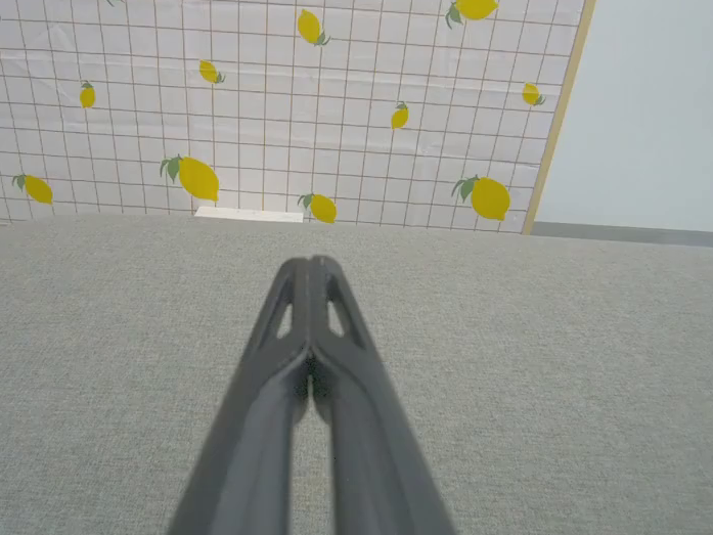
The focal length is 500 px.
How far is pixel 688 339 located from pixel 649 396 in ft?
0.28

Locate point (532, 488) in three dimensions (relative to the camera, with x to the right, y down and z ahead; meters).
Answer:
(0.084, 0.106, 0.255)

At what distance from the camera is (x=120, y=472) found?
23.3 centimetres

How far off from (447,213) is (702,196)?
0.67m

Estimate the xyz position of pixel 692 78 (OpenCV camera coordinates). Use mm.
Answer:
(709, -403, 1107)

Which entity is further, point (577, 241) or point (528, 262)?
point (577, 241)

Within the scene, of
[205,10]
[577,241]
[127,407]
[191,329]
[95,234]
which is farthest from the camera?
[205,10]

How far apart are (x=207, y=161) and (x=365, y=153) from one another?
30.7 centimetres

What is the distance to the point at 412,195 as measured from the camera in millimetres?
1008

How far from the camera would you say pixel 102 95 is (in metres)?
0.85

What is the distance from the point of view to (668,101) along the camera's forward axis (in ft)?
3.70

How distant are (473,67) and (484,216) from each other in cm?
29.8

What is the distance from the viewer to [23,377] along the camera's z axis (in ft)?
0.90

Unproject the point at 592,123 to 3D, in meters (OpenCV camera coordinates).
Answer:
(0.514, -0.318, 1.137)

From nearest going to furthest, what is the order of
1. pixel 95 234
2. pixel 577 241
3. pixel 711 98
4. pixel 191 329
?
pixel 191 329 → pixel 95 234 → pixel 577 241 → pixel 711 98

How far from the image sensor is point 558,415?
0.29 meters

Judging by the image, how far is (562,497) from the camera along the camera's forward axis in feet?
0.83

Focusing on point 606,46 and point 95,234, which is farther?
point 606,46

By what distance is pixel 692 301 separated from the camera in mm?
425

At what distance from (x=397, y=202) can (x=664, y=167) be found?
65.5cm

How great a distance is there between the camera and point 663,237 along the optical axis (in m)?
1.29

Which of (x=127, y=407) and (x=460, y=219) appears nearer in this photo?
(x=127, y=407)

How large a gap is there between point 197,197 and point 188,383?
2.470ft
